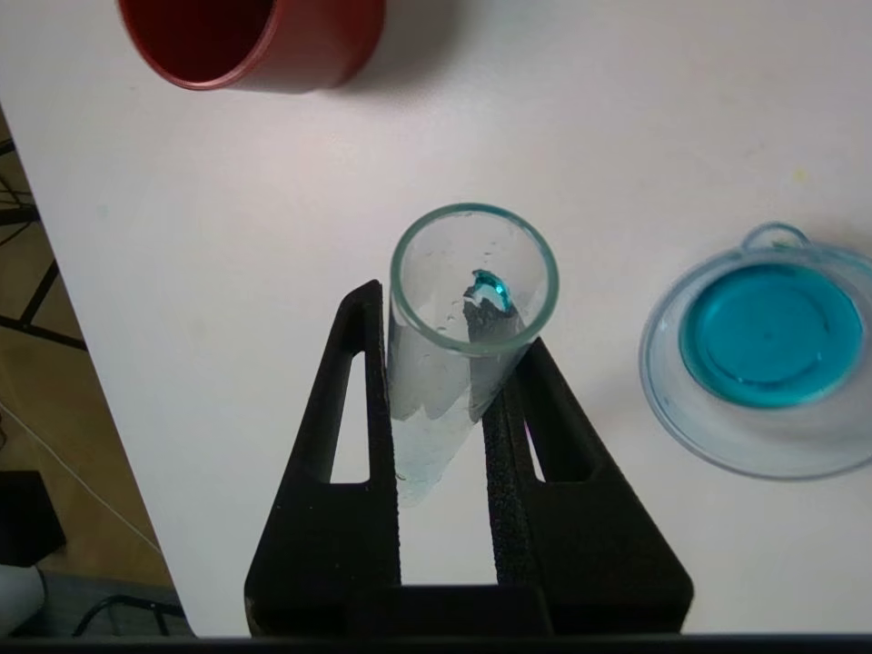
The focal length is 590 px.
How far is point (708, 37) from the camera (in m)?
0.224
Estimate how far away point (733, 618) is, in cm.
27.7
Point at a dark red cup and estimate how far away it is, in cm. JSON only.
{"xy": [287, 46], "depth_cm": 21.4}
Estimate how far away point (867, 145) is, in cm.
21.1
